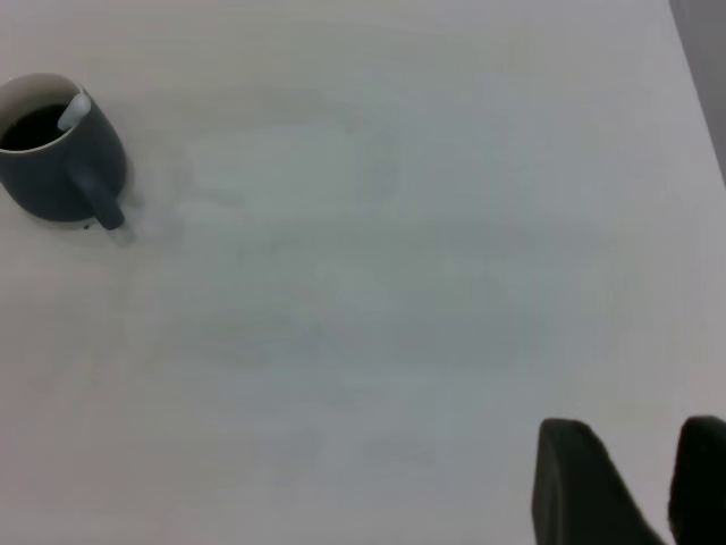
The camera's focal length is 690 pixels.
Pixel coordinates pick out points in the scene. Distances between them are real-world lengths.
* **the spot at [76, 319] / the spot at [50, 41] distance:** 29.7 centimeters
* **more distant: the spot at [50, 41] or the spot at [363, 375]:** The spot at [50, 41]
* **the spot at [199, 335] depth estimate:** 51.0 centimeters
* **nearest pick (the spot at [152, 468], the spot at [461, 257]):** The spot at [152, 468]
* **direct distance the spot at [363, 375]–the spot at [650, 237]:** 26.0 centimeters
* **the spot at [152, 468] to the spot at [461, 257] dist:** 27.4 centimeters
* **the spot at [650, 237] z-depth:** 55.8 centimeters
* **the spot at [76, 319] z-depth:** 51.4 centimeters
